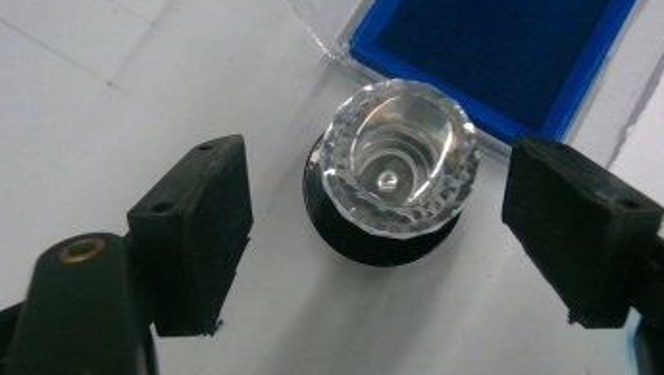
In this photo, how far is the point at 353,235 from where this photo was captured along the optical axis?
0.435ft

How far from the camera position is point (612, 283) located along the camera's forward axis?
0.241 ft

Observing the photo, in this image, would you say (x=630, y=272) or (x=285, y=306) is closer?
(x=630, y=272)

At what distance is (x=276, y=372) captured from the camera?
0.15m

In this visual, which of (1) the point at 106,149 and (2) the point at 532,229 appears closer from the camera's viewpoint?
(2) the point at 532,229

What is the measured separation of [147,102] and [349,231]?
0.324ft

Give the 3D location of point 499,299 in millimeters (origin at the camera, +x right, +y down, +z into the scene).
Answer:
(61, 40, 147)

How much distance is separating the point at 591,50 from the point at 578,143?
0.03 m

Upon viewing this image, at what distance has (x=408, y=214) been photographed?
0.09 m

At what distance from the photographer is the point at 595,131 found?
0.15 metres

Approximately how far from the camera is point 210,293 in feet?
0.27

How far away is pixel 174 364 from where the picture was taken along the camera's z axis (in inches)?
5.96

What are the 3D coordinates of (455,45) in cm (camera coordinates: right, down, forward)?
(4.5, -5.1, 14.8)

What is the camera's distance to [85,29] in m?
0.18

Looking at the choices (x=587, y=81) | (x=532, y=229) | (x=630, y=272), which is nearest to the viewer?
(x=630, y=272)

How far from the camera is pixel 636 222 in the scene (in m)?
0.07

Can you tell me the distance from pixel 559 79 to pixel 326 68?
0.282 ft

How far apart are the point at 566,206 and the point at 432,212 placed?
0.090ft

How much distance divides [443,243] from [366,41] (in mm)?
79

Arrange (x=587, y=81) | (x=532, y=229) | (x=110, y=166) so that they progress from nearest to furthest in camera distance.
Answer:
(x=532, y=229) < (x=587, y=81) < (x=110, y=166)

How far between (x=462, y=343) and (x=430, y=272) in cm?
2.7

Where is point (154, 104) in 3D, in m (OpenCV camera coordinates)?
(-0.070, -0.033, 0.168)

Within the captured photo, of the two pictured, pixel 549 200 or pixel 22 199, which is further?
pixel 22 199
